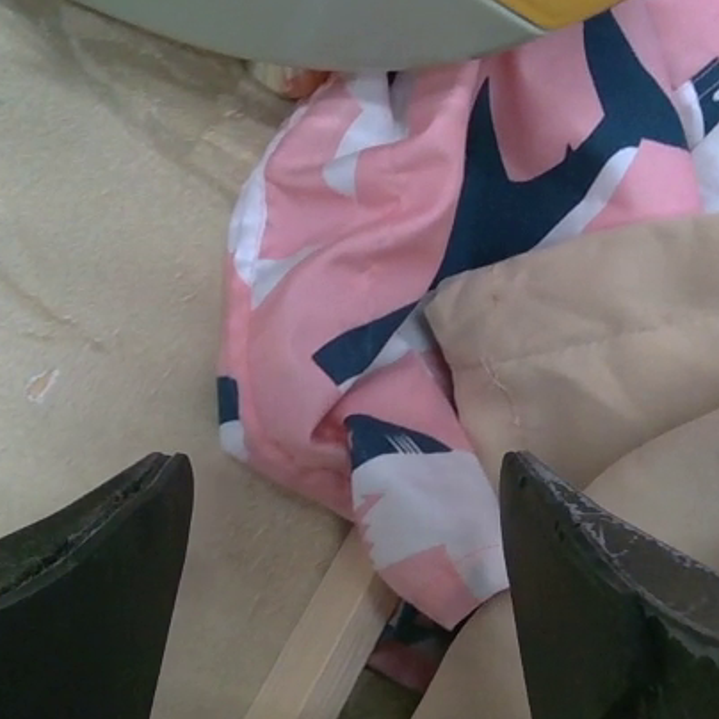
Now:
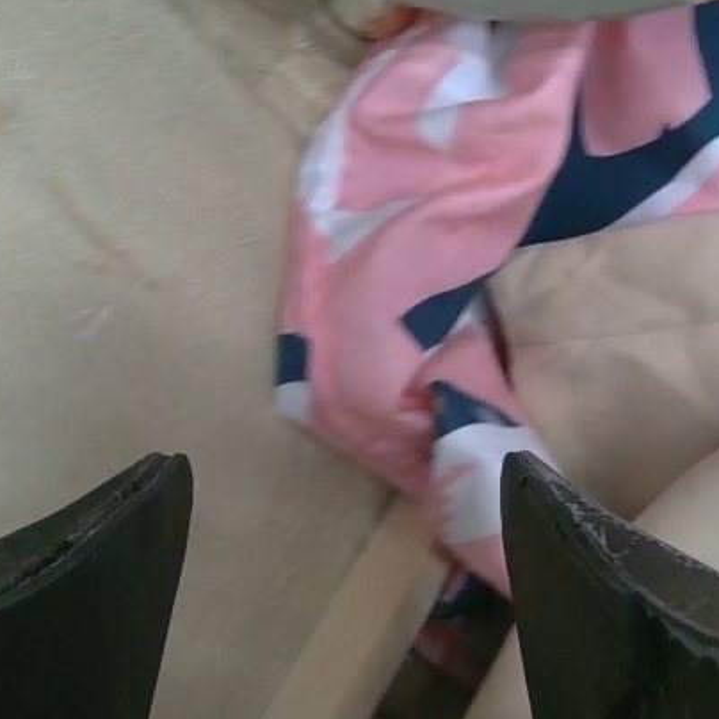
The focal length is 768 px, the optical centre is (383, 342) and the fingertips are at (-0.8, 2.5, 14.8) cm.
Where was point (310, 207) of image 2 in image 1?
[236, 259]
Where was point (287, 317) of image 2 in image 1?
[221, 362]
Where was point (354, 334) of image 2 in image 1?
[273, 373]
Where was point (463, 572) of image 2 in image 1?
[396, 595]
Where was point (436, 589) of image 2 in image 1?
[384, 612]
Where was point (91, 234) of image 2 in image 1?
[38, 307]
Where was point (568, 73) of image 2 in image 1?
[453, 111]
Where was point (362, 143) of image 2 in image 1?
[280, 195]
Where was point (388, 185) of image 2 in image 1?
[304, 232]
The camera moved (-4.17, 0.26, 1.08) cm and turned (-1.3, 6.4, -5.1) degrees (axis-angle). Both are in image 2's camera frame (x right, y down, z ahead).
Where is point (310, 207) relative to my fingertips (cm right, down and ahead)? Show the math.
In image 1: (236, 259)
Lens distortion: small
Corrected for the turn = (236, 259) rotated by (1.3, -6.4, 5.1) degrees = (153, 222)
Shift in x = 153 - 310 = -157 px
Pixels from centre = 153 - 383 = -230 px
Depth = (focal length · move right - pixels from centre · move ahead) / shift = (768 · (-4.17) - (-230) · 1.08) / (-157) = (-3202.56 - (-248.4)) / (-157) = -2954.16 / (-157) = 18.8 cm
Right of the camera = (x - centre x) · depth / focal length = (310 - 383) · 18.8 / 768 = -1.8 cm
Down from the camera = (y - centre y) · depth / focal length = (207 - 342) · 18.8 / 768 = -3.3 cm
Offset = (right, down, depth) - fingertips = (-1.8, -3.3, 18.8) - (-0.8, 2.5, 14.8) = (-1.0, -5.8, 4.0) cm
Between the fingers? no
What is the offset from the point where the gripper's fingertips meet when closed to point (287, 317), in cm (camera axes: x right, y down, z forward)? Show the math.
In image 1: (221, 362)
Lens distortion: small
Corrected for the turn = (221, 362) rotated by (1.3, -6.4, 5.1) degrees = (129, 326)
Shift in x = 129 - 287 = -158 px
Pixels from centre = 129 - 383 = -254 px
Depth = (focal length · move right - pixels from centre · move ahead) / shift = (768 · (-4.17) - (-254) · 1.08) / (-158) = (-3202.56 - (-274.32)) / (-158) = -2928.24 / (-158) = 18.5 cm
Right of the camera = (x - centre x) · depth / focal length = (287 - 383) · 18.5 / 768 = -2.3 cm
Down from the camera = (y - centre y) · depth / focal length = (317 - 342) · 18.5 / 768 = -0.6 cm
Offset = (right, down, depth) - fingertips = (-2.3, -0.6, 18.5) - (-0.8, 2.5, 14.8) = (-1.5, -3.1, 3.7) cm
Between the fingers? no
